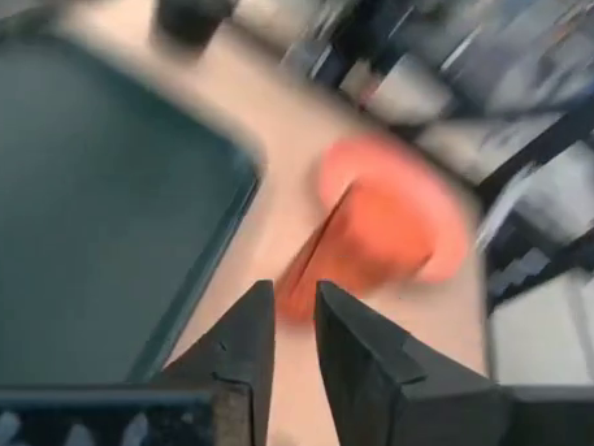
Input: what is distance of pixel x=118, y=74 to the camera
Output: 20.5 inches
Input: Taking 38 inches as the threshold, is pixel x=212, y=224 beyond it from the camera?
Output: no
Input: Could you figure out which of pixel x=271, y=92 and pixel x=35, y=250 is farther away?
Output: pixel x=271, y=92
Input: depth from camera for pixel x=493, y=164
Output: 31.6 inches
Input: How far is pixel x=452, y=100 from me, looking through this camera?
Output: 29.5 inches
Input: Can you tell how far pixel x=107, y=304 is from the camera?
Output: 13.8 inches
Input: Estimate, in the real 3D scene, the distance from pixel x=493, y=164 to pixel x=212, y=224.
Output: 22.7 inches
